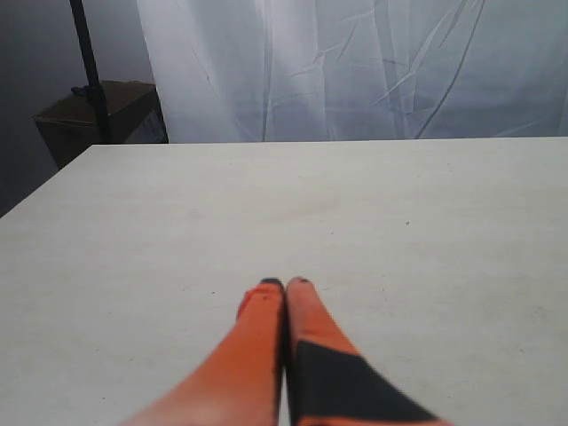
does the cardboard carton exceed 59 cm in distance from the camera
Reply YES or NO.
YES
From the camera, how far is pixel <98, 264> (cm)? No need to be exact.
45 cm
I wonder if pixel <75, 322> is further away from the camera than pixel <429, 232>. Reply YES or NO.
NO
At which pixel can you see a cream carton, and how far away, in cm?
I don't see the cream carton anywhere in the frame.
